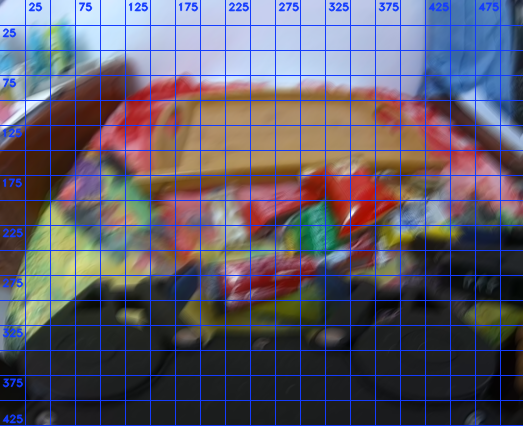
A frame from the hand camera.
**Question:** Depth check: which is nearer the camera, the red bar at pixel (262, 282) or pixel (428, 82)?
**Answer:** red bar at pixel (262, 282)

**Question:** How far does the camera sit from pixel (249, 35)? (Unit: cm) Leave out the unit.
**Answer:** 55.2

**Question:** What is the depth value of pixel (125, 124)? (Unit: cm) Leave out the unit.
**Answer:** 41.8

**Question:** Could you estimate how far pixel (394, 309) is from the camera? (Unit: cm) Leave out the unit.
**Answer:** 7.9

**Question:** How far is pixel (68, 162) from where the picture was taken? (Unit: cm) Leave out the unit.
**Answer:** 34.8

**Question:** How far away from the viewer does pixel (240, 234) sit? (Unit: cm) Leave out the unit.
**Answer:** 19.5

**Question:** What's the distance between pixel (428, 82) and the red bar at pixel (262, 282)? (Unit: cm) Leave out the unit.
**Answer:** 83.2

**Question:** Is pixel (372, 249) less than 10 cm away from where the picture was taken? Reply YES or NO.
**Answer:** NO

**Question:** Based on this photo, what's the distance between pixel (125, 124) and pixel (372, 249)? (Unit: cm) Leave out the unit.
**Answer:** 47.6

